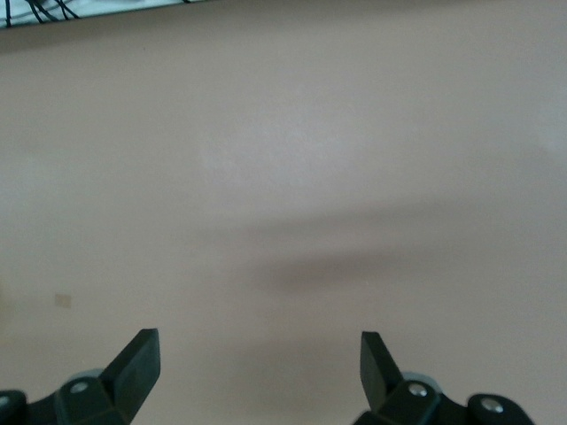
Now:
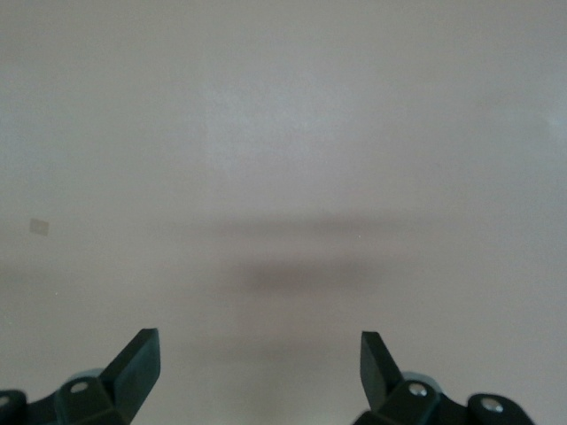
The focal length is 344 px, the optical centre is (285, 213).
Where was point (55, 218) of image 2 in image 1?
[76, 290]
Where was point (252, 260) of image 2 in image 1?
[263, 315]
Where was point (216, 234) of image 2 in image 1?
[227, 293]
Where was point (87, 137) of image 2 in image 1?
[99, 213]
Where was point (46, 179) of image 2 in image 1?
[66, 255]
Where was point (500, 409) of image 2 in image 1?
on the gripper
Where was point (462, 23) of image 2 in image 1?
[445, 64]
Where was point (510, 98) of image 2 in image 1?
[505, 131]
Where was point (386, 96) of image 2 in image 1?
[378, 143]
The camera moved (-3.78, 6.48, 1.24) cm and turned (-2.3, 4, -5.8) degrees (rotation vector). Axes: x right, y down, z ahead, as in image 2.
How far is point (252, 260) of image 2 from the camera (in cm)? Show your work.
Match in image 1: (263, 315)
Lens distortion: small
Without the rotation = (263, 315) rotated by (2.3, -4, 5.8) degrees = (230, 297)
Shift in y = 297 - 260 = 37 px
Pixels from centre = 297 - 213 = 84 px
Depth = (focal length * move down - pixels from centre * move ahead) / shift = (344 * 6.48 - 84 * 1.24) / 37 = (2229.12 - 104.16) / 37 = 2124.96 / 37 = 57.4 cm
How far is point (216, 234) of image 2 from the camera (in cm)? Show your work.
Match in image 1: (227, 293)
Lens distortion: small
Without the rotation = (227, 293) rotated by (2.3, -4, 5.8) degrees = (195, 272)
Shift in y = 272 - 234 = 38 px
Pixels from centre = 272 - 213 = 59 px
Depth = (focal length * move down - pixels from centre * move ahead) / shift = (344 * 6.48 - 59 * 1.24) / 38 = (2229.12 - 73.16) / 38 = 2155.96 / 38 = 56.7 cm
